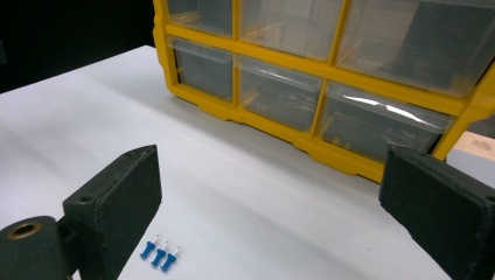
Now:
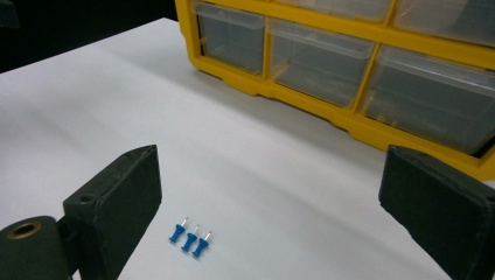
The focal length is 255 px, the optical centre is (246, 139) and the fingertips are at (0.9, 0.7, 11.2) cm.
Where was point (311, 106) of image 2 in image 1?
[276, 131]
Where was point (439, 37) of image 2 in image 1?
[371, 76]
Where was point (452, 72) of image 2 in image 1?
[383, 104]
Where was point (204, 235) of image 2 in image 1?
[172, 250]
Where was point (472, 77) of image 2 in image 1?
[398, 109]
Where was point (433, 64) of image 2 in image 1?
[369, 97]
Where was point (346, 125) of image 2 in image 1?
[306, 147]
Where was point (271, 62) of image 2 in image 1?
[240, 91]
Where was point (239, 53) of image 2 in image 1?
[212, 82]
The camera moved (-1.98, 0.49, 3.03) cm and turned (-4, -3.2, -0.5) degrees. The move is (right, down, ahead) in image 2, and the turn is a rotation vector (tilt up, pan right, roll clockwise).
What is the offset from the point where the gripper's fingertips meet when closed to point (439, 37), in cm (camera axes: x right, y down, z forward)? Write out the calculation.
Same point in image 1: (371, 76)
Lens distortion: small
With the camera's turn undone = (371, 76) rotated by (4, 3.2, 0.5) degrees = (393, 56)
Parallax in x = 393 - 439 = -46 px
Pixels from centre = 393 - 246 = 147 px
Depth = (focal length * move right - pixels from centre * move ahead) / parallax = (255 * (-1.98) - 147 * 3.03) / (-46) = (-504.9 - 445.41) / (-46) = -950.31 / (-46) = 20.7 cm
Right of the camera ~ 15.9 cm
Down from the camera ~ -8.4 cm
Offset = (right, down, depth) - fingertips = (15.9, -8.4, 20.7) - (0.9, 0.7, 11.2) = (15.0, -9.1, 9.5) cm
Between the fingers? no
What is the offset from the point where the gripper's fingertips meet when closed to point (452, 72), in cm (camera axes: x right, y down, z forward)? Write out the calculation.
Same point in image 1: (383, 104)
Lens distortion: small
With the camera's turn undone = (383, 104) rotated by (4, 3.2, 0.5) degrees = (404, 86)
Parallax in x = 404 - 452 = -48 px
Pixels from centre = 404 - 246 = 158 px
Depth = (focal length * move right - pixels from centre * move ahead) / parallax = (255 * (-1.98) - 158 * 3.03) / (-48) = (-504.9 - 478.74) / (-48) = -983.64 / (-48) = 20.5 cm
Right of the camera ~ 16.8 cm
Down from the camera ~ -5.5 cm
Offset = (right, down, depth) - fingertips = (16.8, -5.5, 20.5) - (0.9, 0.7, 11.2) = (15.9, -6.2, 9.3) cm
Between the fingers? no
